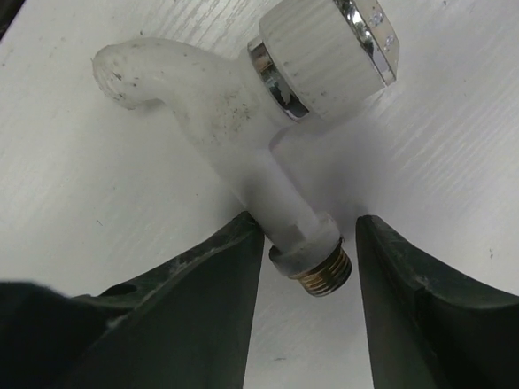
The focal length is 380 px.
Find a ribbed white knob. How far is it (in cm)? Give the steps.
Position in the image: (328, 32)
Endpoints: (281, 74), (382, 9)
Apparent span = sqrt((382 - 281)^2 + (74 - 9)^2) = 120 px
Physical span: about 3.3 cm
Depth = focal length * physical span / apparent span = 380 * 3.3 / 120 = 10.4 cm
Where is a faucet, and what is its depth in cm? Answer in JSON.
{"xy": [317, 61], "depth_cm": 10.3}
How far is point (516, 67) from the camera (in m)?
0.14
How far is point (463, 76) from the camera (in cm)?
13.8
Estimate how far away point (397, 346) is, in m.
0.09
